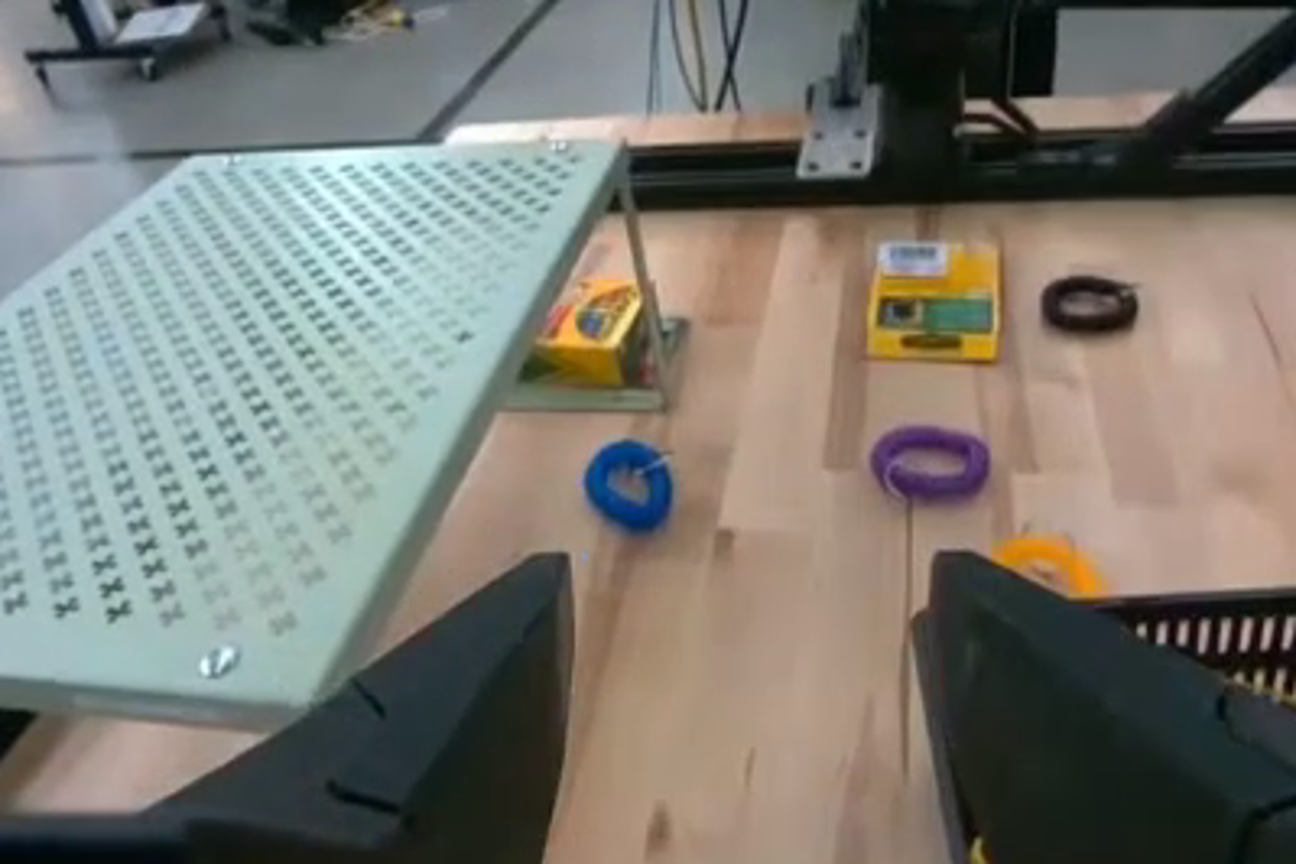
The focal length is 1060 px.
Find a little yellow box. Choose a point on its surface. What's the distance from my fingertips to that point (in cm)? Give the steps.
Where the fingertips would meet: pixel (759, 590), depth ≈ 11.0 cm
Little yellow box: pixel (937, 277), depth ≈ 63.1 cm
Ahead = object depth - fingertip depth = 63.1 - 11.0 = 52.1 cm
Right of the fingertips ≈ 15.5 cm
Down from the fingertips ≈ -9.6 cm
Distance = √(ahead² + right² + down²) = √(52.1² + 15.5² + (-9.6)²) = 55.2 cm
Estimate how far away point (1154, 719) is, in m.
0.070
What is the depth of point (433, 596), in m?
0.479
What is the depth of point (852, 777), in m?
0.376
